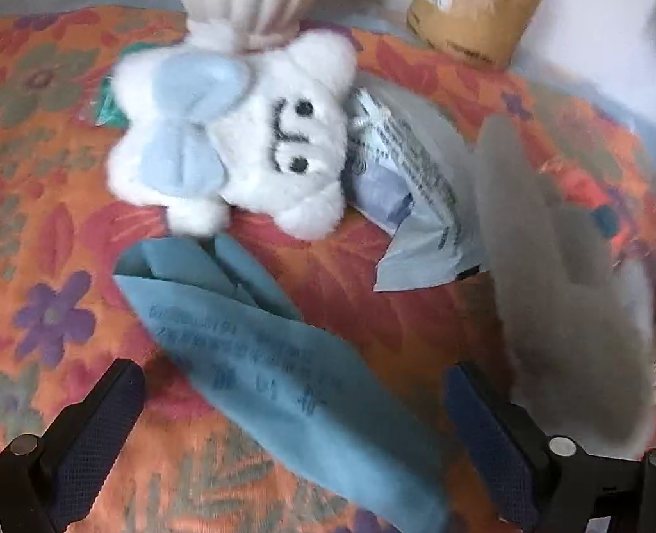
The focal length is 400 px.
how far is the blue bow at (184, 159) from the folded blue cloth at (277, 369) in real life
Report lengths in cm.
approximately 7.1 cm

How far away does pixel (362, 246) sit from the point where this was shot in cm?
approximately 15.6 cm

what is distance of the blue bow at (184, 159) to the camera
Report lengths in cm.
approximately 11.6 cm

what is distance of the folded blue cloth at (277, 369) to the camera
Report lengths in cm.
approximately 10.7 cm

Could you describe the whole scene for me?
A white plush toy lies on its side on an orange cloth patterned with flowers and leaves, next to a crumpled packet and a fuzzy grey item. A blue piece with printed writing stretches across the foreground between two dark gripper fingers. Parts of a white ribbed object and a brown object show at the top.

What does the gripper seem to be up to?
It seems to be reaching for the blue item with printed writing, with its fingers open on either side.

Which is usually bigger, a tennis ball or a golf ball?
A tennis ball.

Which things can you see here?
I can see a white plush toy with a bow, a blue item with printed writing, a crumpled printed packet, a fuzzy grey item, part of a brown object and a floral cloth.

